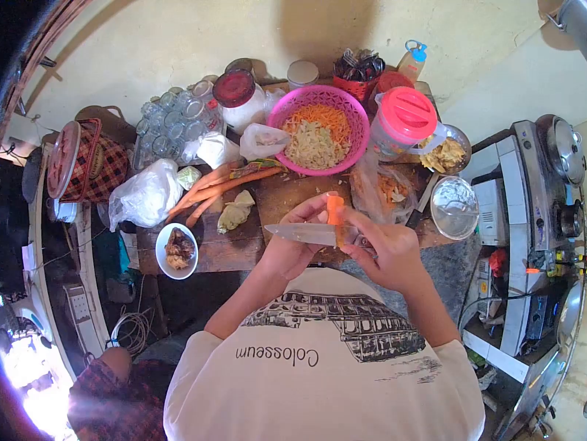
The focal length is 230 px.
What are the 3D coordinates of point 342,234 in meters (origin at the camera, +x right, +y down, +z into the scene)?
(0.061, 0.017, 0.279)

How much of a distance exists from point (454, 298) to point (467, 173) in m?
0.882

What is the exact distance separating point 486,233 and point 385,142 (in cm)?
129.9

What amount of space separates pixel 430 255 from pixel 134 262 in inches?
72.44

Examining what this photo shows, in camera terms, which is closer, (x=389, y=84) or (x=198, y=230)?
(x=389, y=84)

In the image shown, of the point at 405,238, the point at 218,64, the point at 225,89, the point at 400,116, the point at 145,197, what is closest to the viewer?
the point at 405,238

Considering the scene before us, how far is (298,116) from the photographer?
601 millimetres

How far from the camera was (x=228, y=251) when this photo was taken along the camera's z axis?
0.620m

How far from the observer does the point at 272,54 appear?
1.752 ft

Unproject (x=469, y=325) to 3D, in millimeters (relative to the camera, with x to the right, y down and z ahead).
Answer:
(1294, 807, 1171)

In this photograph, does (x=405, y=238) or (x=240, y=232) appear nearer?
(x=405, y=238)

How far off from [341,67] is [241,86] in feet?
0.892

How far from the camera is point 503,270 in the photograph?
976mm

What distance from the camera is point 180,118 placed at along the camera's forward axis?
0.601 m

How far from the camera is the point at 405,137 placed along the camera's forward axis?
1.371 feet

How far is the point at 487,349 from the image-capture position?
0.883m

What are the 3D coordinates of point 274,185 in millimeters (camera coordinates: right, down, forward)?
(-53, -93, 611)

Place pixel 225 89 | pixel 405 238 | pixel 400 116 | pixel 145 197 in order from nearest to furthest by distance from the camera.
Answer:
1. pixel 405 238
2. pixel 400 116
3. pixel 225 89
4. pixel 145 197

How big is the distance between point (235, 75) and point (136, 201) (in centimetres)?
39.5

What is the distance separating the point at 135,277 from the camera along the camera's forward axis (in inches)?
44.68

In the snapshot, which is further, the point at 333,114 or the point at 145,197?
the point at 333,114

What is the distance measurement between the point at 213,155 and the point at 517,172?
1.344 meters

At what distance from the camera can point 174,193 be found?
578 mm
